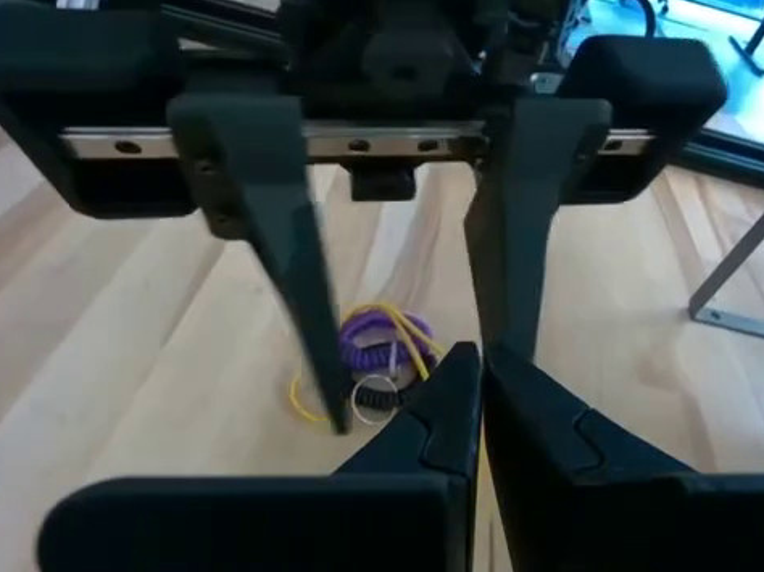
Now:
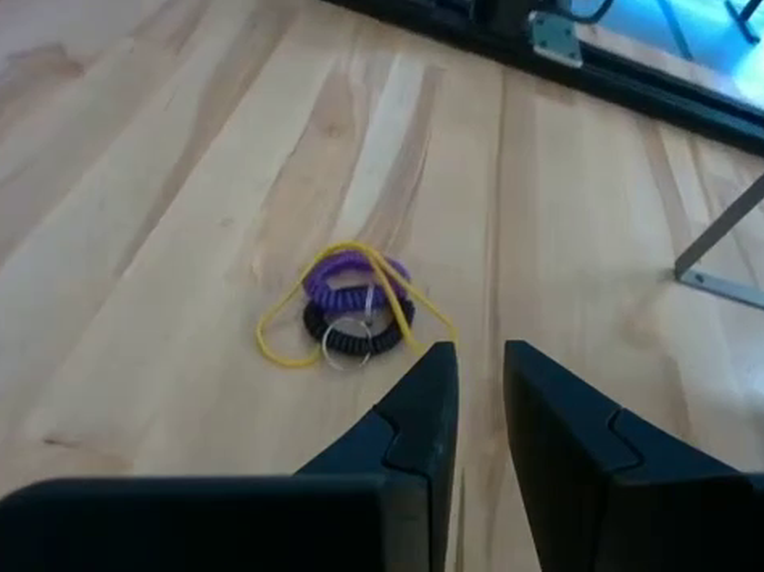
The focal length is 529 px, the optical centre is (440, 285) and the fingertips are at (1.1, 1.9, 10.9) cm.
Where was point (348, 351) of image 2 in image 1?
[376, 405]
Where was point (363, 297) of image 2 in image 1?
[387, 354]
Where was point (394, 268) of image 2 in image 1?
[415, 324]
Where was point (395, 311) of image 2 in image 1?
[418, 366]
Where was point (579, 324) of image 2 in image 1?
[596, 367]
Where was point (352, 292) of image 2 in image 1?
[376, 350]
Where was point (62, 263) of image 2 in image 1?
[113, 337]
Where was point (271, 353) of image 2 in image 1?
[305, 411]
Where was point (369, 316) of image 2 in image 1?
[394, 372]
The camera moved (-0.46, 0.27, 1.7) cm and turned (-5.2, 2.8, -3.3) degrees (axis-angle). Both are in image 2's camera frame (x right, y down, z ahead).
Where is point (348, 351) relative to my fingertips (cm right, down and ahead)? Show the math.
In image 1: (376, 405)
Lens distortion: small
With the camera's turn undone = (376, 405) rotated by (5.2, -2.8, 3.3) degrees = (345, 352)
Disparity in x = 345 - 348 = -3 px, too small to triangulate
Depth by eye ≈ 25.3 cm
Right of the camera = (x - centre x) · depth / focal length = (348 - 440) · 25.3 / 529 = -4.4 cm
Down from the camera = (y - centre y) · depth / focal length = (351 - 285) · 25.3 / 529 = 3.2 cm
From the fingertips = (right, down, depth) - fingertips = (-4.4, 3.2, 25.3) - (1.1, 1.9, 10.9) = (-5.5, 1.3, 14.4) cm
Between the fingers? no
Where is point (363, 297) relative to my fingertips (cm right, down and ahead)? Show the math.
In image 1: (387, 354)
Lens distortion: small
With the camera's turn undone = (387, 354) rotated by (5.2, -2.8, 3.3) degrees = (359, 302)
Disparity in y = 302 - 297 = 5 px, too small to triangulate
Depth by eye ≈ 25.4 cm
Right of the camera = (x - centre x) · depth / focal length = (363 - 440) · 25.4 / 529 = -3.7 cm
Down from the camera = (y - centre y) · depth / focal length = (297 - 285) · 25.4 / 529 = 0.6 cm
From the fingertips = (right, down, depth) - fingertips = (-3.7, 0.6, 25.4) - (1.1, 1.9, 10.9) = (-4.8, -1.3, 14.5) cm
Between the fingers? no
